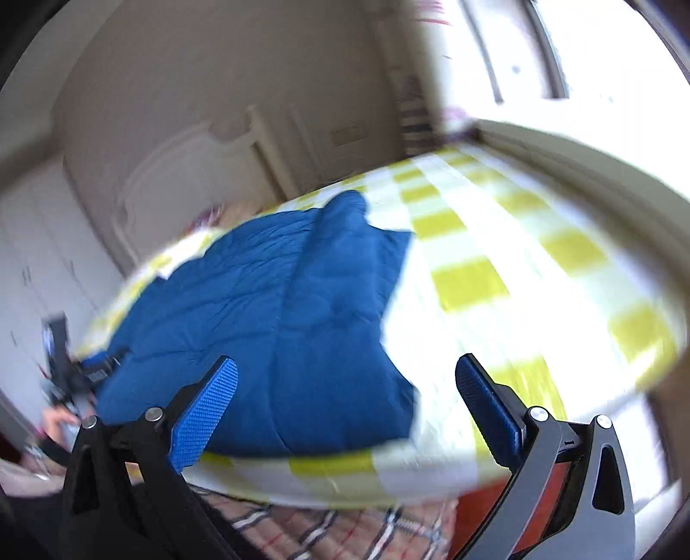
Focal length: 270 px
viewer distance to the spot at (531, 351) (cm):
15
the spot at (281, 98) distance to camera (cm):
104
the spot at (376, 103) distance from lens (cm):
105
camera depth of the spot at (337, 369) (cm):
15
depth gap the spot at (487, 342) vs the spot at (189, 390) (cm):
9
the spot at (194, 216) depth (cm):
143
